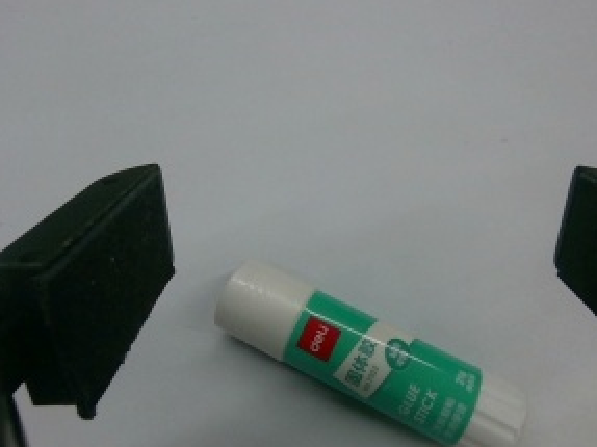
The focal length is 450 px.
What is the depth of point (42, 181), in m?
0.19
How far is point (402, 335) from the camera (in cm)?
14.2
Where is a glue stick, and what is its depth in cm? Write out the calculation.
Location: (423, 387)
Edges: (226, 289), (518, 435)
Size in pixels = √((518 − 226)² + (435 − 289)²) = 326 px
Real size ≈ 9.7 cm
Distance = focal length × real size ÷ size in pixels = 450 × 9.7 ÷ 326 = 13.4 cm
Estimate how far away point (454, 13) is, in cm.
28.4
